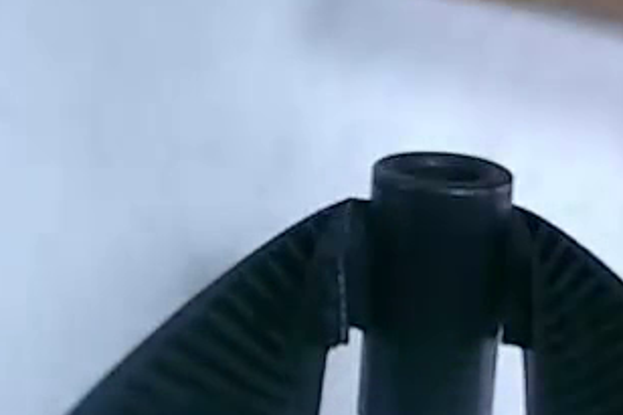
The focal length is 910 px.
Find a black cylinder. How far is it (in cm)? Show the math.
Position in the image: (439, 205)
Edge pixels: (368, 294), (499, 307)
Size in pixels = √((499 - 368)² + (307 - 294)²) = 132 px
Real size ≈ 1.8 cm
Depth = focal length × real size / size in pixels = 910 × 1.8 / 132 = 12.4 cm
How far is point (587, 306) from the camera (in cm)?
10.9
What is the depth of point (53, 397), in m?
0.28
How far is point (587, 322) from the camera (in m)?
0.11
